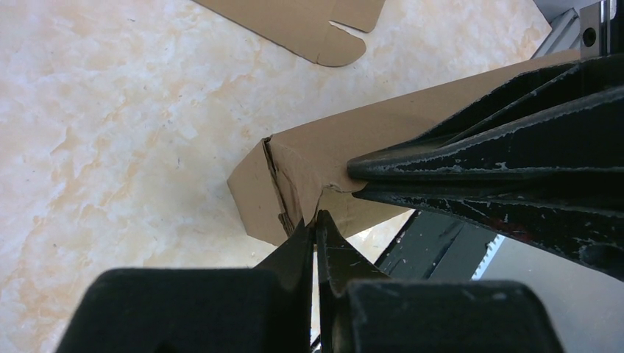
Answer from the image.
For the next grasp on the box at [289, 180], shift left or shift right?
Left.
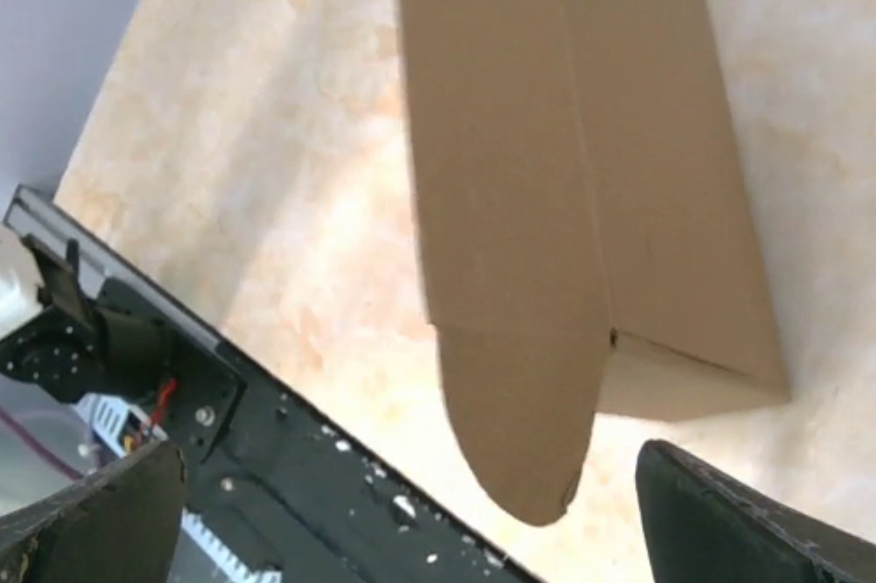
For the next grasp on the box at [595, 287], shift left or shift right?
Right.
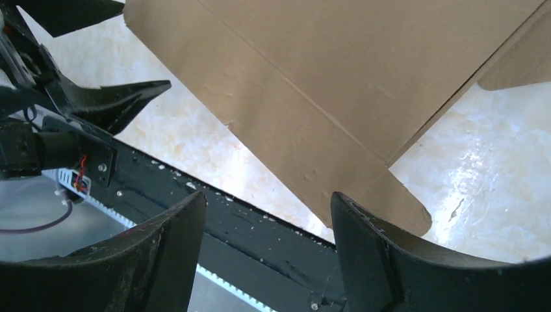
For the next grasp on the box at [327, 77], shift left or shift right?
Right.
